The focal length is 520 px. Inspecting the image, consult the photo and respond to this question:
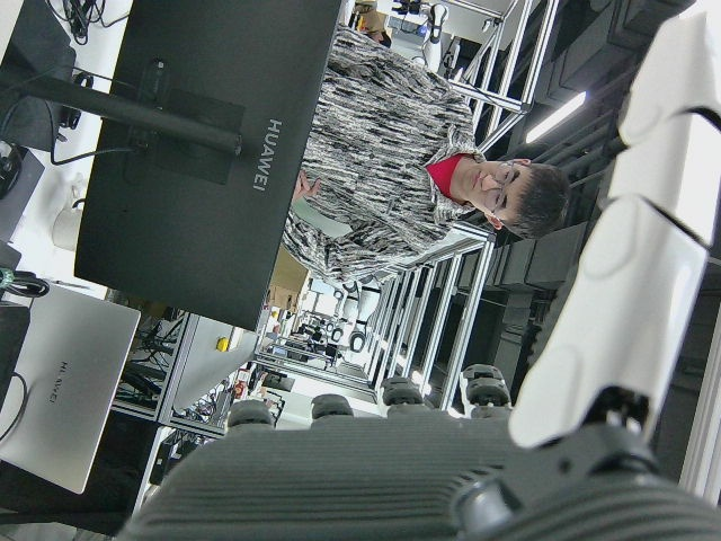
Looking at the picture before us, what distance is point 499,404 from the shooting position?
18.0 centimetres

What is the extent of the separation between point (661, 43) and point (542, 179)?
45.55 inches

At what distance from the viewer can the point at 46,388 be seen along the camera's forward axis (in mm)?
899

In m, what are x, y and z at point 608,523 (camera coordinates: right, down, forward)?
(0.034, 0.034, 0.071)

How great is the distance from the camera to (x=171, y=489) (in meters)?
0.092

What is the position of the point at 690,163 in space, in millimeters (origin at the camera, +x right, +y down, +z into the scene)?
(61, -21, 97)

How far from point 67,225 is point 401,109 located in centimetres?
84.4

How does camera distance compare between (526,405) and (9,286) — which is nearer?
(526,405)

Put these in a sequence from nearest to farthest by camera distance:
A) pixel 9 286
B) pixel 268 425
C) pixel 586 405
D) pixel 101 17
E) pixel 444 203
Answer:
pixel 586 405 < pixel 268 425 < pixel 9 286 < pixel 101 17 < pixel 444 203

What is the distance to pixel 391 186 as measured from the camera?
1403 mm

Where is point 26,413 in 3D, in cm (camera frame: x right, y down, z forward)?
(-58.0, 24.0, 90.0)

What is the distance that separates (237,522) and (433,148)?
138.6 centimetres

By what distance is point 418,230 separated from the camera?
147.3 cm

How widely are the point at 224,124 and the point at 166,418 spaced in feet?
5.718

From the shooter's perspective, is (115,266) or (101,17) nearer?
(115,266)

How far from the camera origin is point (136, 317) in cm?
88.3

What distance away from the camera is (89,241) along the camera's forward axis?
0.837 metres

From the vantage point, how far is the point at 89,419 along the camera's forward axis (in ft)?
2.882

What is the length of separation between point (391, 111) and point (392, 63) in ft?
0.400

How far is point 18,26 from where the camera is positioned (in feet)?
2.192

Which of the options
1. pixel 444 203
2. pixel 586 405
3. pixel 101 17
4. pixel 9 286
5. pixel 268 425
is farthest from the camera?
pixel 444 203

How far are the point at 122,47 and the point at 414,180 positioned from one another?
2.615ft

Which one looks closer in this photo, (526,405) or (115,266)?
(526,405)
